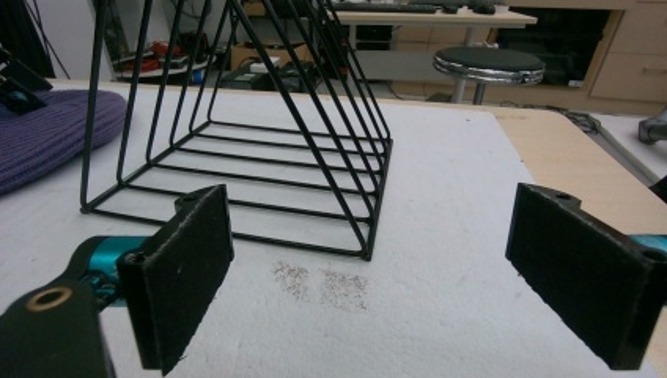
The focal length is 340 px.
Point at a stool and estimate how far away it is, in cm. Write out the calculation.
Location: (482, 65)
Opposite edges: (452, 75), (541, 75)
Span in the image = 541 - 452 = 89 px
Physical span ≈ 23.5 cm
Distance = focal length × physical span / span in the image = 340 × 23.5 / 89 = 89.8 cm
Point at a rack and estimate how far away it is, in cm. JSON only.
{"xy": [299, 164], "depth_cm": 28.6}
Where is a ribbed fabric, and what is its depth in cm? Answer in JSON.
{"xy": [25, 158], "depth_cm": 24.5}
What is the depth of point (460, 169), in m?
0.283
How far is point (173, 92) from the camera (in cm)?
45.1
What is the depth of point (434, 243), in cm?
20.6
